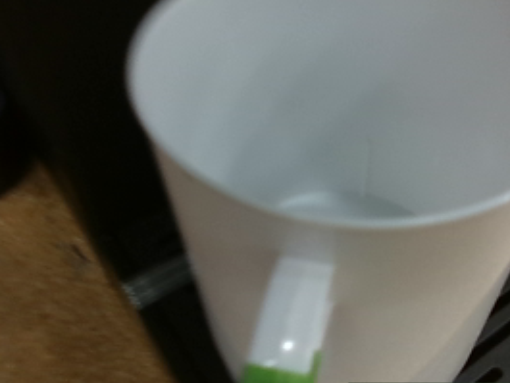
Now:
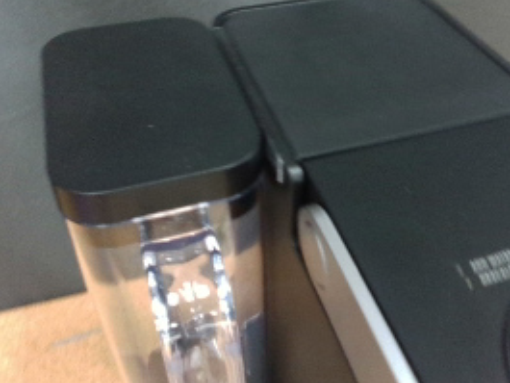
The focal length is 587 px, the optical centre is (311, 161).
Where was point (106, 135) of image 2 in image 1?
out of view
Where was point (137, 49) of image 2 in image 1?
out of view
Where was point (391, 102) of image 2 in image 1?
out of view
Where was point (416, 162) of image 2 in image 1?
out of view
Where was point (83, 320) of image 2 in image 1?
out of view
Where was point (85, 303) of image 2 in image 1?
out of view
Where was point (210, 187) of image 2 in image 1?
out of view
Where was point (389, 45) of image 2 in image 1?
out of view
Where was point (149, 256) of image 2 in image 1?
out of view
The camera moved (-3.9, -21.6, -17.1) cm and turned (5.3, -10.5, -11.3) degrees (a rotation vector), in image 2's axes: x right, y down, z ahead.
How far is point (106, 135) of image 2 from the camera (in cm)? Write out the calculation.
Match in image 1: out of view, so can't triangulate
Estimated depth ≈ 22.1 cm
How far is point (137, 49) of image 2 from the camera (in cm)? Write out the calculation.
Match in image 1: out of view, so can't triangulate
Estimated depth ≈ 26.9 cm
